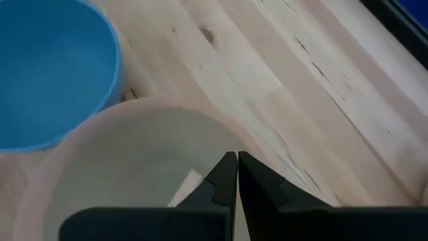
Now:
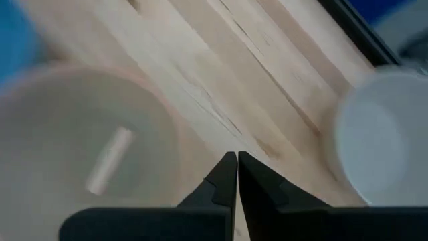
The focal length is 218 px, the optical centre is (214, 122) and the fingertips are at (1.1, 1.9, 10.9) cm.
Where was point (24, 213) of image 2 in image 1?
out of view
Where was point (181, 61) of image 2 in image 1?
[254, 100]
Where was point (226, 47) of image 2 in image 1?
[302, 88]
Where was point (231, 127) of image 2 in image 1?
[307, 181]
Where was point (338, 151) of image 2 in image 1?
out of view
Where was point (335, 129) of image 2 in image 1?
out of view
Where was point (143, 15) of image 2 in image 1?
[218, 50]
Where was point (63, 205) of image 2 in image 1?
out of view
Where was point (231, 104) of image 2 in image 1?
[309, 154]
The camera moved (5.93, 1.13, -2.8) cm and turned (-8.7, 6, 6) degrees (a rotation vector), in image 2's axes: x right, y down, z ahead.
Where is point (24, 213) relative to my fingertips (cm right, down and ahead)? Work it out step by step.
Match in image 1: out of view, so can't triangulate
Estimated depth ≈ 23.5 cm
Right of the camera ≈ -20.8 cm
Down from the camera ≈ 9.9 cm
From the fingertips = (right, down, depth) - fingertips = (-20.8, 9.9, 23.5) - (1.1, 1.9, 10.9) = (-21.9, 8.0, 12.6) cm
Between the fingers? no
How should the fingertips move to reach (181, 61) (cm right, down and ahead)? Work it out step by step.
Match in image 1: (254, 100)
Lens distortion: small
With the camera's turn undone = (254, 100) rotated by (8.7, -6, -6) degrees = (227, 63)
Shift in x = 227 - 181 = 46 px
Pixels from centre = 227 - 214 = 13 px
Depth = (focal length × move right - pixels from centre × move ahead) / shift = (218 × 5.93 - 13 × (-2.8)) / 46 = (1292.74 - (-36.4)) / 46 = 1329.14 / 46 = 28.9 cm
Right of the camera = (x - centre x) × depth / focal length = (181 - 214) × 28.9 / 218 = -4.4 cm
Down from the camera = (y - centre y) × depth / focal length = (61 - 122) × 28.9 / 218 = -8.1 cm
From the fingertips = (right, down, depth) - fingertips = (-4.4, -8.1, 28.9) - (1.1, 1.9, 10.9) = (-5.5, -10.0, 18.0) cm
Between the fingers? no
